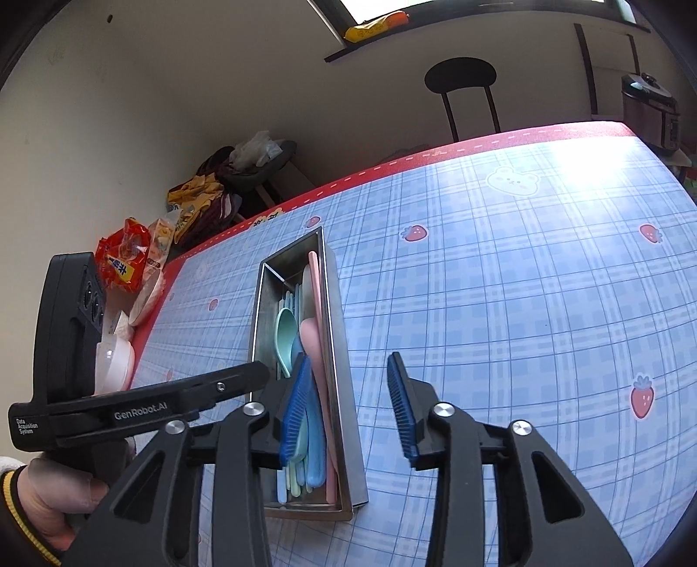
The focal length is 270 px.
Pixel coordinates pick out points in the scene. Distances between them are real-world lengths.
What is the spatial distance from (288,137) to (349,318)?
42.91 inches

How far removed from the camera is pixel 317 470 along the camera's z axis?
17.6 centimetres

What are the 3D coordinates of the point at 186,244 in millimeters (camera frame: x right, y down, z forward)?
(-562, -162, 811)

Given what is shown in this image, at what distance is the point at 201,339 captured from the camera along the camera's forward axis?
1.278ft

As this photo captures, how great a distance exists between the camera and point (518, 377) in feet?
0.498

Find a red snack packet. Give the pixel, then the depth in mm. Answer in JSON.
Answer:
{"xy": [126, 257], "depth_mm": 649}

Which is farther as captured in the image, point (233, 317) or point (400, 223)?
point (233, 317)

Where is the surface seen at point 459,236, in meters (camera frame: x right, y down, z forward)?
(0.112, -0.054, 0.246)

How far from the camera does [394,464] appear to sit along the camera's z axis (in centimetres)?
16.2

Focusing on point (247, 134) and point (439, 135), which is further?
point (247, 134)

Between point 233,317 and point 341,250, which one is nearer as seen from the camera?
point 341,250

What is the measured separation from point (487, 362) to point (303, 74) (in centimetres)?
113.0

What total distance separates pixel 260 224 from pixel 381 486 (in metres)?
0.493

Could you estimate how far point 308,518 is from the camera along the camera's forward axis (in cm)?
12.7

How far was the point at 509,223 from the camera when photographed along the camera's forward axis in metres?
0.220

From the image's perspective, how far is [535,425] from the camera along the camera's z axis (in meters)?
0.127

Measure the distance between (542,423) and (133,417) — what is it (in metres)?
0.226

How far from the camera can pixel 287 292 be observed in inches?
12.85

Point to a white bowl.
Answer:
[118,362]
